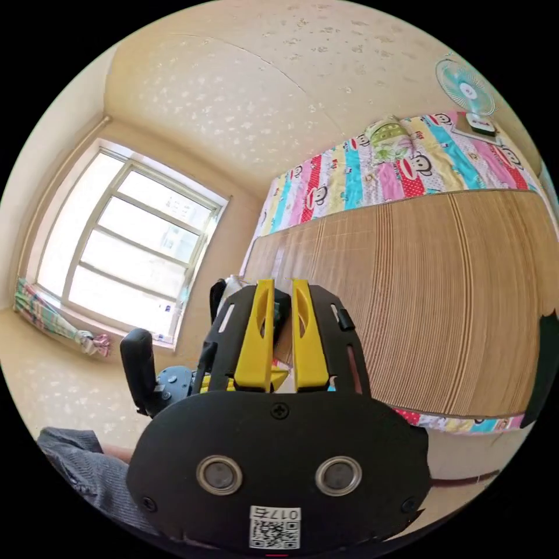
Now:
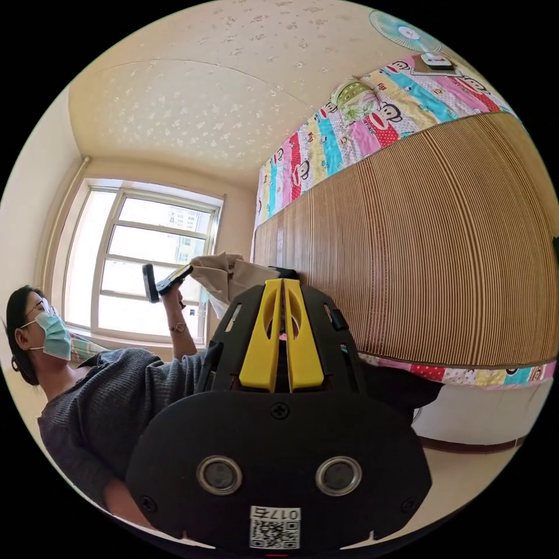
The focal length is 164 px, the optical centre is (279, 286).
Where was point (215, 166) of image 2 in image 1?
[229, 164]
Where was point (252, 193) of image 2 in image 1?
[258, 202]
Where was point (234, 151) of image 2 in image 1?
[253, 155]
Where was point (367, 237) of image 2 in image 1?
[371, 282]
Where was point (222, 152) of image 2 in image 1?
[240, 152]
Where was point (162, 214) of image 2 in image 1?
[161, 197]
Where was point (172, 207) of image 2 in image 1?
[174, 193]
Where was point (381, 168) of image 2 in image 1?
[400, 218]
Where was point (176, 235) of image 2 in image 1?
[168, 222]
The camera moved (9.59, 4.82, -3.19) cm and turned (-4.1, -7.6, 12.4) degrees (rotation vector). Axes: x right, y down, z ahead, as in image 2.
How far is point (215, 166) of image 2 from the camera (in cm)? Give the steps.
In image 1: (229, 164)
Lens distortion: too large to triangulate
Depth ≈ 177.6 cm
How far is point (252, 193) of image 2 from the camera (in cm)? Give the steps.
In image 1: (258, 202)
Lens distortion: too large to triangulate
Depth ≈ 230.8 cm
